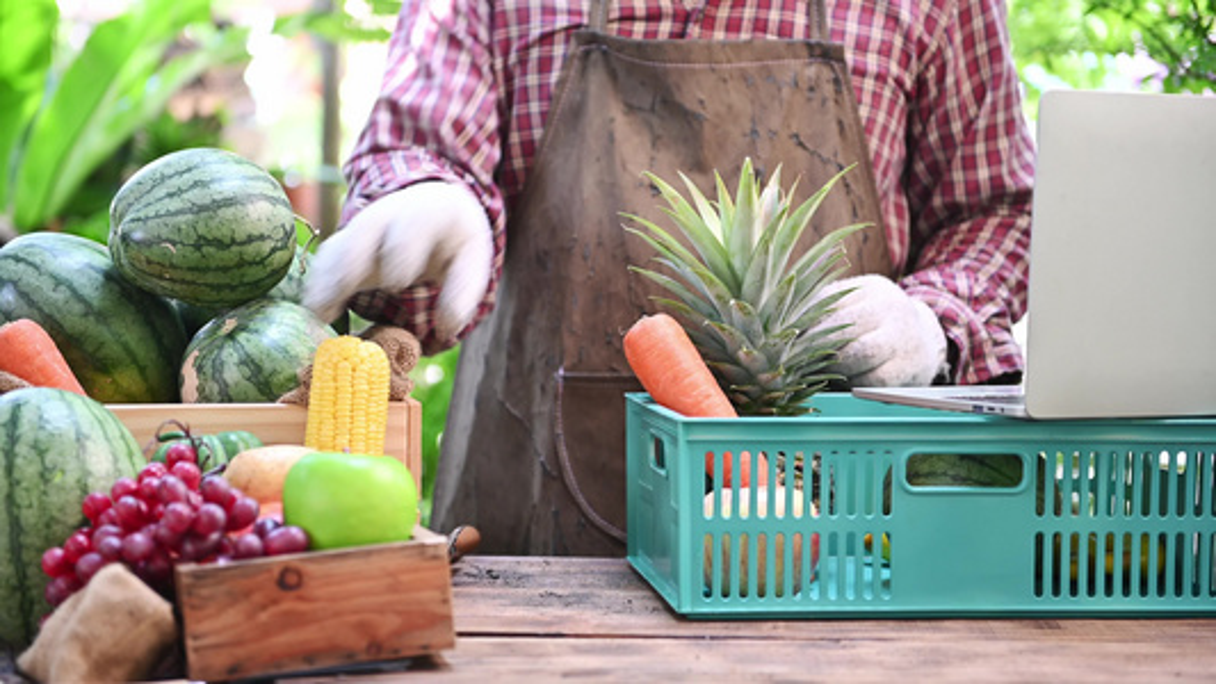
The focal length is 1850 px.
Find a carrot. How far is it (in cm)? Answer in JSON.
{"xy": [683, 381], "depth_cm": 129.8}
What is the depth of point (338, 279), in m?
1.42
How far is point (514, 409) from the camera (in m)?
1.73
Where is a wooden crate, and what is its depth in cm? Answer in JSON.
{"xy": [272, 425], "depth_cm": 131.0}
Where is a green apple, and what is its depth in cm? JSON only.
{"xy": [350, 500], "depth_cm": 107.6}
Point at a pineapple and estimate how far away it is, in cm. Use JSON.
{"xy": [751, 288], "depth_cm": 132.7}
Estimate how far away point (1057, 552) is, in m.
1.25
